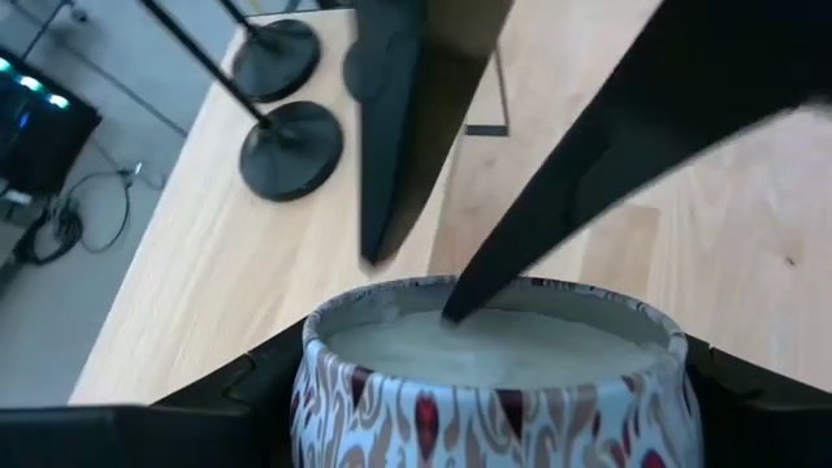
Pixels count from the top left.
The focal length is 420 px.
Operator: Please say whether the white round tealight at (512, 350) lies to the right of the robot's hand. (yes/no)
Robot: yes
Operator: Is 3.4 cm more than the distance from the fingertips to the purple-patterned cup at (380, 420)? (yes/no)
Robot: no
